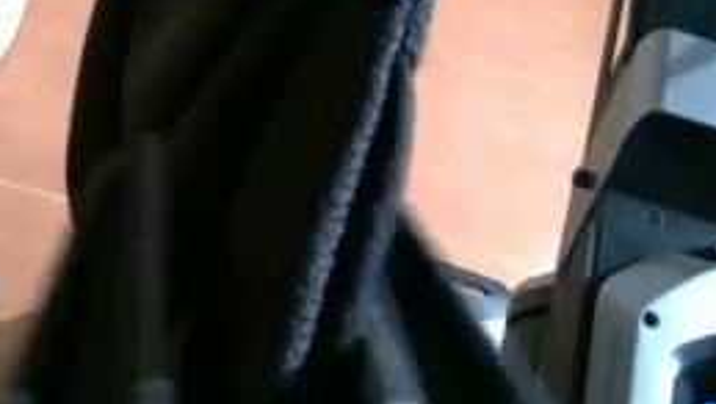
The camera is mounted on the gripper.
Of the spot at (537, 159) and the spot at (700, 327), which lies nearer to the camera? the spot at (700, 327)
Work out how far the spot at (609, 231) is from the camera's viewpoint. 0.48 metres
the depth at the spot at (521, 31)? 1.61 metres
Can you tell if the spot at (684, 181) is closer to the camera than the spot at (443, 114)? Yes or no? yes
What distance separates the spot at (537, 164) from the camera? 1.51 metres
Between the spot at (537, 164) and the spot at (521, 31), how far is it? 0.25 metres
distance from the spot at (537, 159) to the spot at (700, 327)? 1.07 metres
